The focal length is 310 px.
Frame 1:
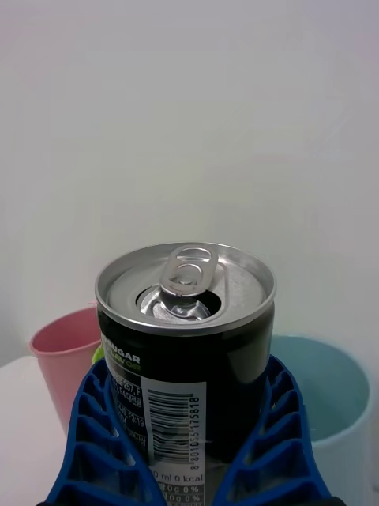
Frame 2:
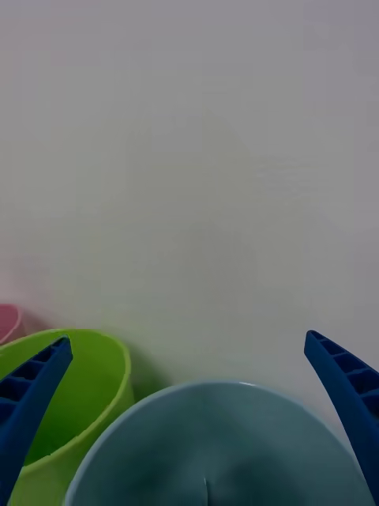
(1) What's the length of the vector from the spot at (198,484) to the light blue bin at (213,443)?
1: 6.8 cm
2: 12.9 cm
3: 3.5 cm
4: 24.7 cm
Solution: 3
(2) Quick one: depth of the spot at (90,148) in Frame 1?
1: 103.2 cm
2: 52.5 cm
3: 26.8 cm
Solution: 2
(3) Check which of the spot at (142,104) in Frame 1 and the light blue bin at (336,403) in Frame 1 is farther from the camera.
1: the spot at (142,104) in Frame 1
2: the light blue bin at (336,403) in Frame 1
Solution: 1
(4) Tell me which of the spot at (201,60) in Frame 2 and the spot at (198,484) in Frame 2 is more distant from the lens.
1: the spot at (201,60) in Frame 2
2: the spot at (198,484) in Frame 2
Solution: 2
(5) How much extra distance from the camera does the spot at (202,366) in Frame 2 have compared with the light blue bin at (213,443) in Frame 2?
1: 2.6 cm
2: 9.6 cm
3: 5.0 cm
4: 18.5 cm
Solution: 3
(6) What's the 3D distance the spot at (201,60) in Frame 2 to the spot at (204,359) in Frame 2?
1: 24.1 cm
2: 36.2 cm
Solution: 1
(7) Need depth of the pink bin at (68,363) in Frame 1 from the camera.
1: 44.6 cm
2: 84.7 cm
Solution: 1
